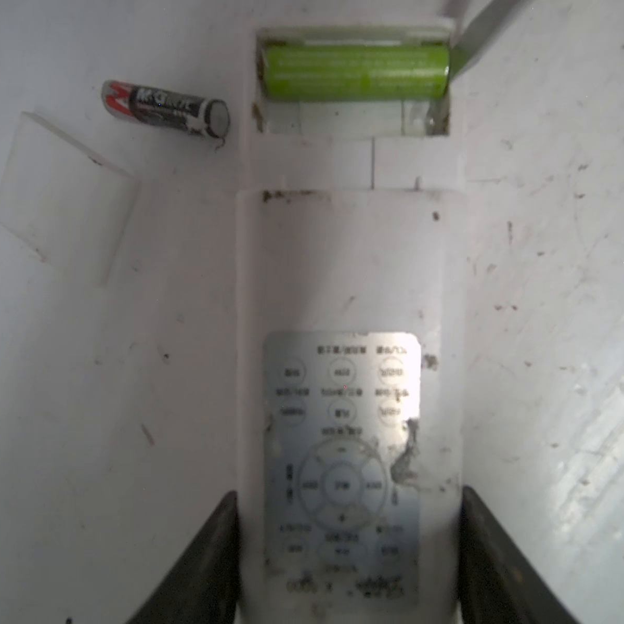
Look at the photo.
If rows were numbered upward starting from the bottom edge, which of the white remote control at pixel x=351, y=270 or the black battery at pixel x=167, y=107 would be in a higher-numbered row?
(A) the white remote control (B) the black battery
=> (B) the black battery
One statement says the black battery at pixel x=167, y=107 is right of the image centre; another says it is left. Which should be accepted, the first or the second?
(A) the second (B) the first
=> (A) the second
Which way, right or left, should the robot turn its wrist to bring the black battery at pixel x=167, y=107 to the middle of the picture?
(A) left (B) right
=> (A) left
